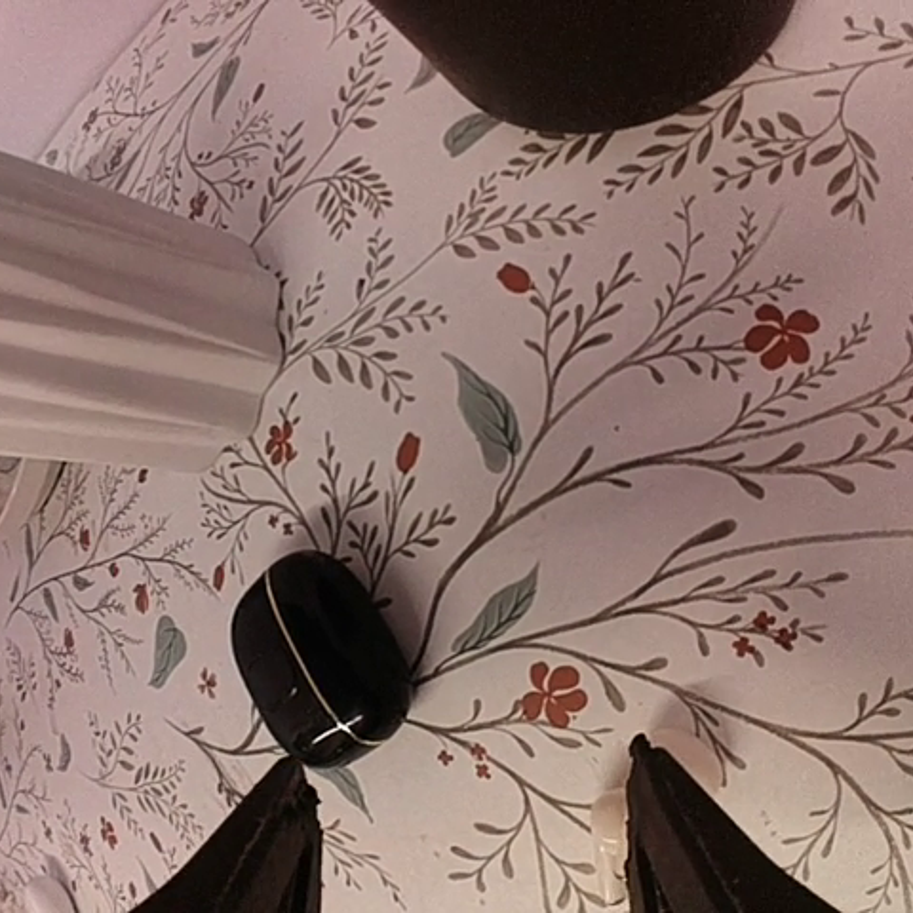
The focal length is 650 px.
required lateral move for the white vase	left
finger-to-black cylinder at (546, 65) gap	5.2 in
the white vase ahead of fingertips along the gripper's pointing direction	2.5 in
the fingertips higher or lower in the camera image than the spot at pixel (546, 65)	lower
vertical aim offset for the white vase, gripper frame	up 2.5 in
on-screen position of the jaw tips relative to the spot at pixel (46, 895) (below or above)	above
